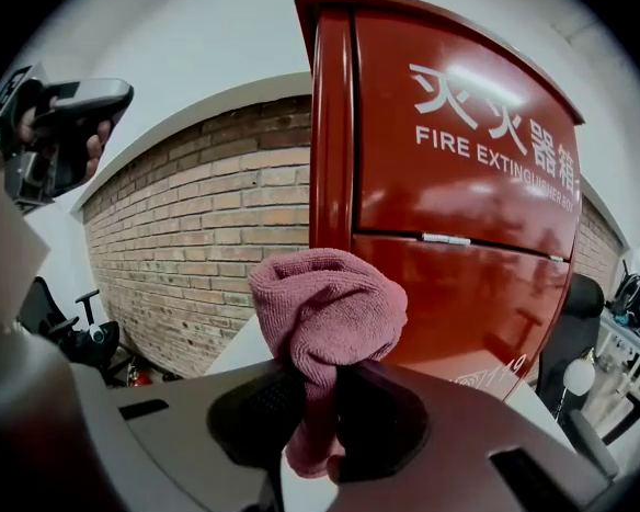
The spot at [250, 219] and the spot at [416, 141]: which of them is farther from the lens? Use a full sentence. Comparing the spot at [250, 219] with the spot at [416, 141], the object at greater depth is the spot at [250, 219].
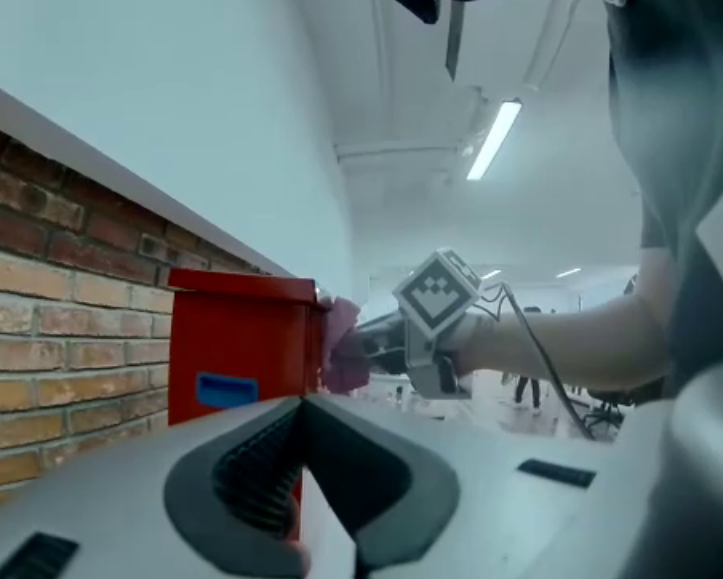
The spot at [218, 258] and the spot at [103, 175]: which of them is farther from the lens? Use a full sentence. Comparing the spot at [218, 258] with the spot at [103, 175], the object at greater depth is the spot at [218, 258].
